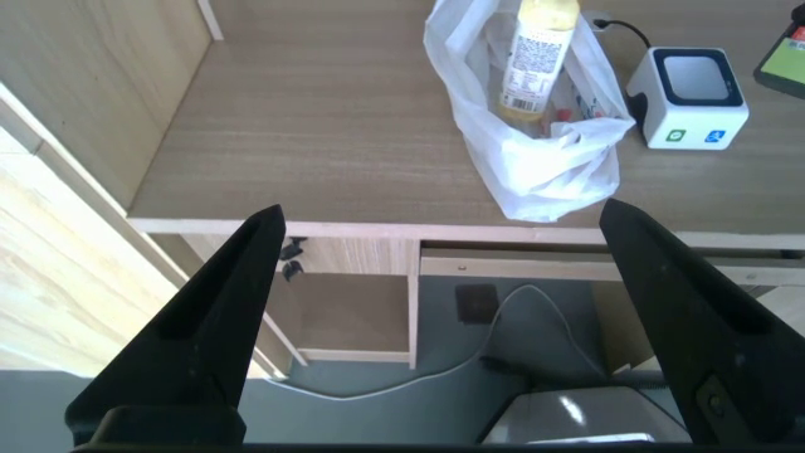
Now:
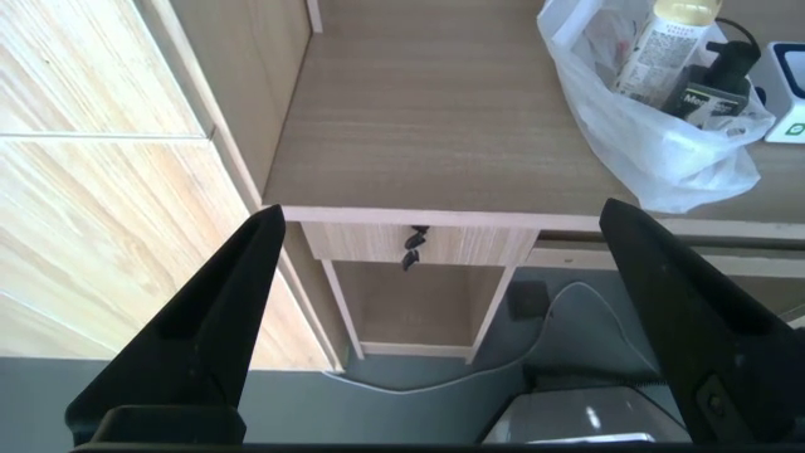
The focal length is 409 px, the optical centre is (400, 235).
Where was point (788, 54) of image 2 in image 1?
[667, 60]
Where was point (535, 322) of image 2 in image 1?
[482, 325]
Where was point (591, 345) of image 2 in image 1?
[537, 349]
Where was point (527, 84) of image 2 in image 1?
[420, 90]
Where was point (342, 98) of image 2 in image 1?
[229, 107]
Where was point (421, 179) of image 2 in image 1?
[292, 189]
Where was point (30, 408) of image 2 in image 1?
out of view
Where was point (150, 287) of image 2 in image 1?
[46, 299]
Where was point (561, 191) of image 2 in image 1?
[433, 200]
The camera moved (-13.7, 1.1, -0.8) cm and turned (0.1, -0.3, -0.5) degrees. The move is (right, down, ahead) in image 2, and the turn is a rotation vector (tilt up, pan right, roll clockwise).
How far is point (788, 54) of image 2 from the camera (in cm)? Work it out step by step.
Match in image 1: (667, 60)
Lens distortion: small
Without the rotation = (667, 60) rotated by (-0.1, 0.3, 0.5) degrees = (671, 63)
Parallax in x = 671 − 788 = -117 px
Pixels from centre = 671 − 400 = 271 px
Depth = (focal length × move right − pixels from centre × move ahead) ÷ parallax = (409 × (-13.7) − 271 × (-0.8)) ÷ (-117) = (-5603.3 − (-216.8)) ÷ (-117) = -5386.5 ÷ (-117) = 46.0 cm
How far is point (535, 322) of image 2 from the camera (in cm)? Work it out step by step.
Match in image 1: (482, 325)
Lens distortion: small
Without the rotation = (482, 325) rotated by (-0.1, 0.3, 0.5) degrees = (483, 327)
Parallax in x = 483 − 535 = -52 px
Pixels from centre = 483 − 400 = 83 px
Depth = (focal length × move right − pixels from centre × move ahead) ÷ parallax = (409 × (-13.7) − 83 × (-0.8)) ÷ (-52) = (-5603.3 − (-66.4)) ÷ (-52) = -5536.9 ÷ (-52) = 106.5 cm
